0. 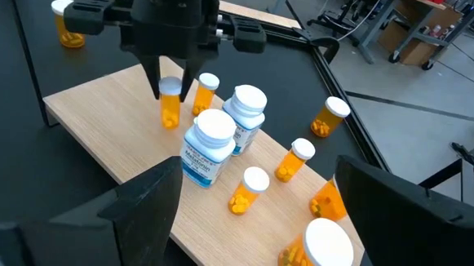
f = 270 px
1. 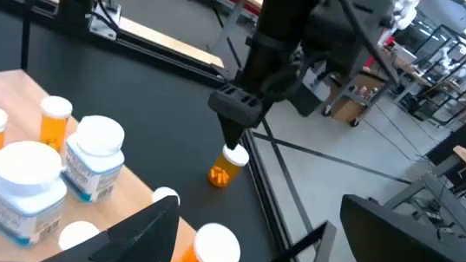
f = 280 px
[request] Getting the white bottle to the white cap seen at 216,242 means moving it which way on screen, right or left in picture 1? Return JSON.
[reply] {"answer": "right"}
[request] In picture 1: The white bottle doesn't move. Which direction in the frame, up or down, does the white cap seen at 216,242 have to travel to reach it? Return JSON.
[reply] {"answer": "up"}
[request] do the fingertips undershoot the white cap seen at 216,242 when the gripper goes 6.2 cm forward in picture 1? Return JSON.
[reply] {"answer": true}
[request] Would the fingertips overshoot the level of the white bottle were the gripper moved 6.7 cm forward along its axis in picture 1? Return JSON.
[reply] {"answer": false}
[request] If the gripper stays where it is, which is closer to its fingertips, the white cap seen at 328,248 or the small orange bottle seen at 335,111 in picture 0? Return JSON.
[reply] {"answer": "white cap"}
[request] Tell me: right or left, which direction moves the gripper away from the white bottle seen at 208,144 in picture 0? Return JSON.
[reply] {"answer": "right"}
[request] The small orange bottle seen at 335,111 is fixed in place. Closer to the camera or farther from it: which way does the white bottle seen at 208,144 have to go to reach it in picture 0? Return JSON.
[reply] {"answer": "farther"}
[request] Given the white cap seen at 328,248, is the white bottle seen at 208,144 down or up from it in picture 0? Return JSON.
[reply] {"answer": "up"}
